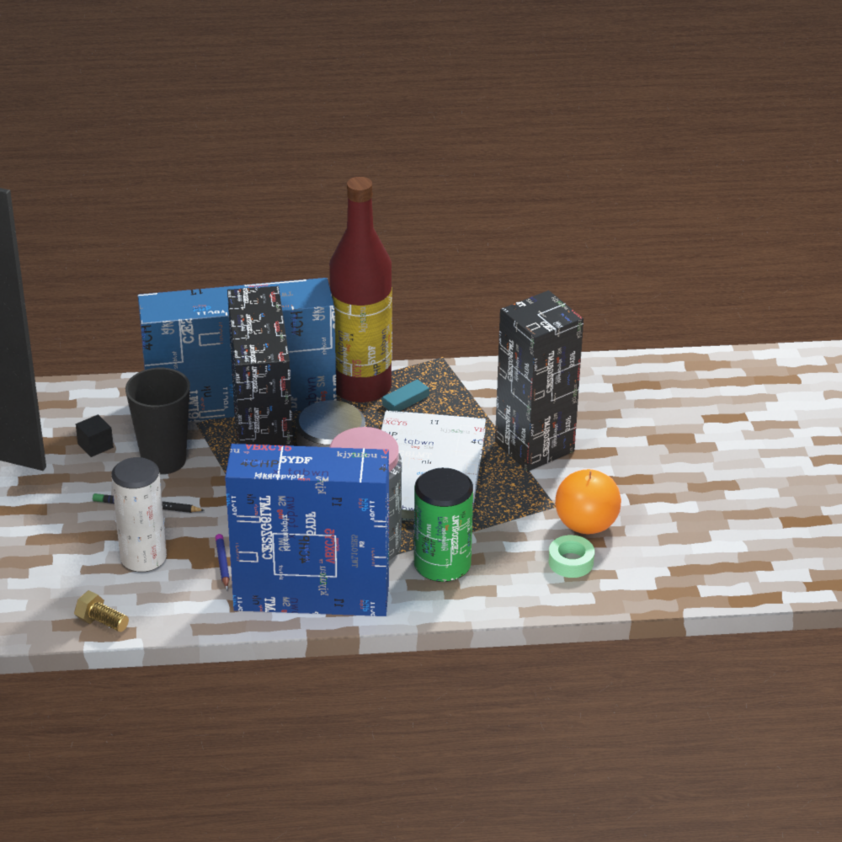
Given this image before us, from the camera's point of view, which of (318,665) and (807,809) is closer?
(807,809)

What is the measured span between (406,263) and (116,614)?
186.8 centimetres

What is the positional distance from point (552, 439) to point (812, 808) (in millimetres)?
823

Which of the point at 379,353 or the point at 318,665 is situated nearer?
the point at 379,353

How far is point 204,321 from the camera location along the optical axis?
2584mm

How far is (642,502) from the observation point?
2564 mm

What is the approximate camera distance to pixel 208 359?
8.595 ft

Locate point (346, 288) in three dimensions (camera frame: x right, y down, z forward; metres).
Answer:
(-0.090, -0.161, 2.603)

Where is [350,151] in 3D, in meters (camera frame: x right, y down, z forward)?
(-0.146, -0.560, 4.460)

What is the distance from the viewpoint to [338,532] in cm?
233.1

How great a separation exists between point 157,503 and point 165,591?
0.104 m

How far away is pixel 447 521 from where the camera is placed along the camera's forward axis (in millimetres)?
2390

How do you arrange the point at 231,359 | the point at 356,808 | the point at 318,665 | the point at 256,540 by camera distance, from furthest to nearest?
the point at 318,665 → the point at 356,808 → the point at 231,359 → the point at 256,540

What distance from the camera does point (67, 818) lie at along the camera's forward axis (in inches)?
120.17

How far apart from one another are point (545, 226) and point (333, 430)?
1.720 metres

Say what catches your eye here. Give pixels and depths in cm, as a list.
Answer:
- bottle (361,302): 261.2 cm

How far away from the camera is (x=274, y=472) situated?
2295 mm

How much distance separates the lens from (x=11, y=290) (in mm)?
2278
